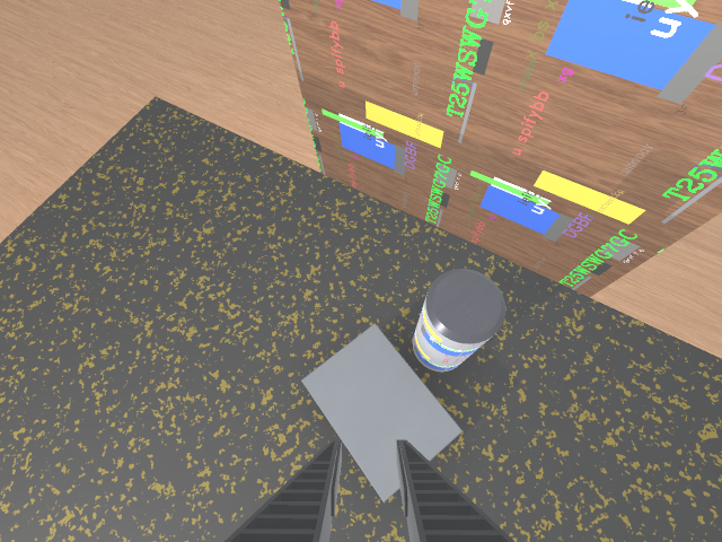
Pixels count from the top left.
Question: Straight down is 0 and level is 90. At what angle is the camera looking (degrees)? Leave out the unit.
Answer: 24

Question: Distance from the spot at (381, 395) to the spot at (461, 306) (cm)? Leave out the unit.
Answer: 12

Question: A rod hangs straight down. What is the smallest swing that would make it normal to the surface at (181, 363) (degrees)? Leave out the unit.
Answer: 0

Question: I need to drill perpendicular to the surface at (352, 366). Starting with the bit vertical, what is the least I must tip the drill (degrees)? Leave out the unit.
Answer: 0

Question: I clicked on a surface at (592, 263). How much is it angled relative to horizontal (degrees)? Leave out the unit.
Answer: 90

